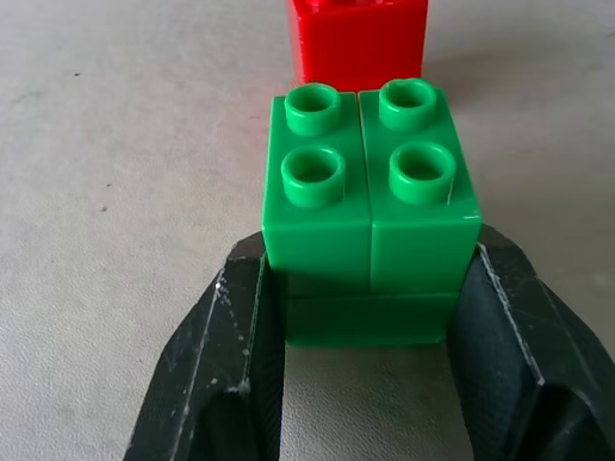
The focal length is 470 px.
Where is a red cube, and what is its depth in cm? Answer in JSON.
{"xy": [358, 7], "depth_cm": 10.5}
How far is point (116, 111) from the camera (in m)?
0.143
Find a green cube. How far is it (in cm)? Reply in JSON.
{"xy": [315, 216], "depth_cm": 7.2}
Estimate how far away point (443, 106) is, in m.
0.088
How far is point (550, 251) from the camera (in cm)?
9.0
